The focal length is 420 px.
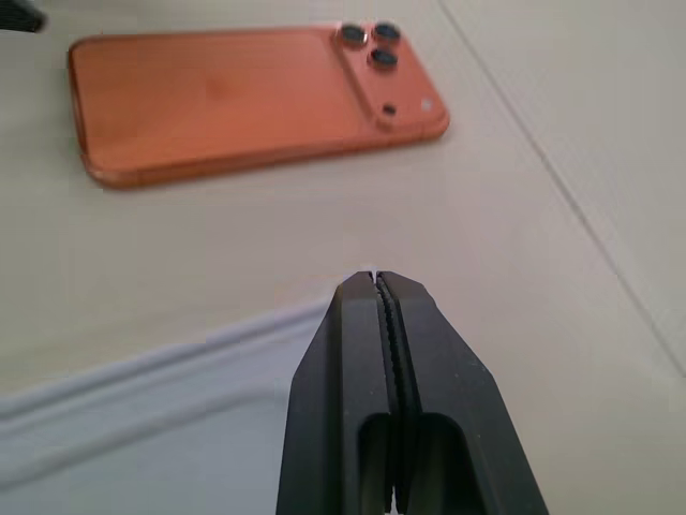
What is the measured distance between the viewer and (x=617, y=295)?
0.197m

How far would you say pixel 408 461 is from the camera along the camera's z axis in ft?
0.204

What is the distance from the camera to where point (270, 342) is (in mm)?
151

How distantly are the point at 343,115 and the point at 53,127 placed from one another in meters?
0.128

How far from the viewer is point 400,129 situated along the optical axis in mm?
204

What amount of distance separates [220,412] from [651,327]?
190mm

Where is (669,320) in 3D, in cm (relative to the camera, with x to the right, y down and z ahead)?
(15.5, 3.0, 19.6)

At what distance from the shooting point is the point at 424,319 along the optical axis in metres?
0.073

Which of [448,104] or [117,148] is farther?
[448,104]

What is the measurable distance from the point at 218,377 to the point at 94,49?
0.154 metres

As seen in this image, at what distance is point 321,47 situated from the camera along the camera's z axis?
0.723 feet

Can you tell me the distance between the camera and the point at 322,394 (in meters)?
0.063

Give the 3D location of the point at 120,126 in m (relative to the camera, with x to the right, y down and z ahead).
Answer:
(-0.091, -0.055, 0.176)

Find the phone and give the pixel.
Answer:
[247, 97]

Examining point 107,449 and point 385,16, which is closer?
point 107,449

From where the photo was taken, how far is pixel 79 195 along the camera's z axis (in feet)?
0.548

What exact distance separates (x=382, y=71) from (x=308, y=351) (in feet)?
0.606

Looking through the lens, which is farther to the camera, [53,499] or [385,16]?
[385,16]
